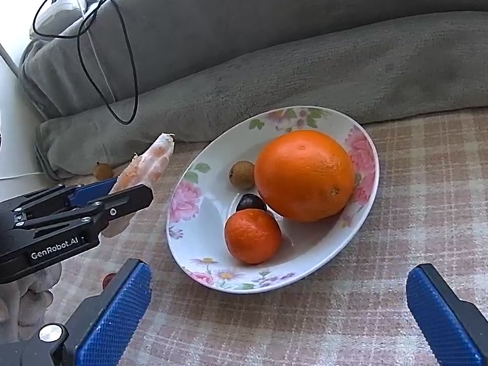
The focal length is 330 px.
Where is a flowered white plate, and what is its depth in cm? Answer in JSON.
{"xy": [204, 198], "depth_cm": 29.4}
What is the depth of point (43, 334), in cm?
6.4
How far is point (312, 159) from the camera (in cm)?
20.7
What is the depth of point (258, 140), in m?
0.315
